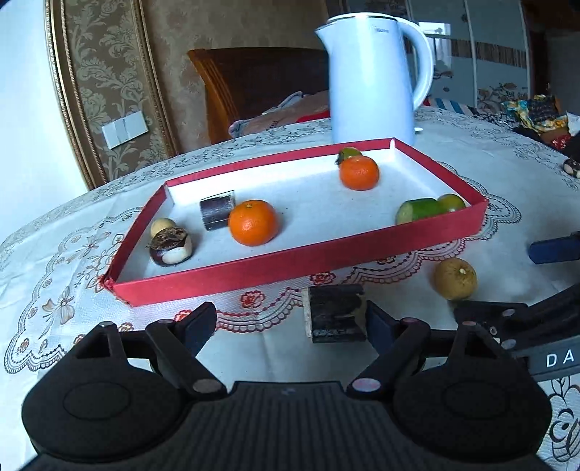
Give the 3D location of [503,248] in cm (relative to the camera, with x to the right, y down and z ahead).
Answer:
(18.5, 0.6, 17.8)

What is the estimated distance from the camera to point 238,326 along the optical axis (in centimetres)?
16.9

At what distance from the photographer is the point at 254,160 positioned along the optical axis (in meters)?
0.329

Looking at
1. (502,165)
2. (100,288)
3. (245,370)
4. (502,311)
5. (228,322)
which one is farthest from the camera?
(502,165)

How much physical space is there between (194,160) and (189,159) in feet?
0.068

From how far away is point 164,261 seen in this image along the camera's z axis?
0.220 meters

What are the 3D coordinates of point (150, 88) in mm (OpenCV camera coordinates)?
(-520, -581, 821)

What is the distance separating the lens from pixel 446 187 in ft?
0.787

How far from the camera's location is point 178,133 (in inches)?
41.08

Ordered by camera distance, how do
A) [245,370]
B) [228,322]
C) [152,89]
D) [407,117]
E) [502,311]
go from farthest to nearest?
1. [152,89]
2. [407,117]
3. [228,322]
4. [245,370]
5. [502,311]

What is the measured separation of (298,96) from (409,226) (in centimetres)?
157.9

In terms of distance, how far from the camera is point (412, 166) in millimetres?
299

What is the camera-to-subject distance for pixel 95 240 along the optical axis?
0.307m

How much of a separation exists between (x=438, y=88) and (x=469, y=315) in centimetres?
366.7

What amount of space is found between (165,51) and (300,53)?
44.42 inches

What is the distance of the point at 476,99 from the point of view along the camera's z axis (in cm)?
237.3

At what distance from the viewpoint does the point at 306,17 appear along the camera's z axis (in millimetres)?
1733

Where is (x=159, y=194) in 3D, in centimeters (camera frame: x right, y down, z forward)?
(-15.7, -5.7, 30.5)

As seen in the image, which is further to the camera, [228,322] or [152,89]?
[152,89]

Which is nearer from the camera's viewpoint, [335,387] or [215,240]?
[335,387]

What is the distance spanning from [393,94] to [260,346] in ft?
1.303

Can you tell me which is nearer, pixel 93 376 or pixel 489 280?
pixel 93 376

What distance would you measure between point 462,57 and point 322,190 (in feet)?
11.608
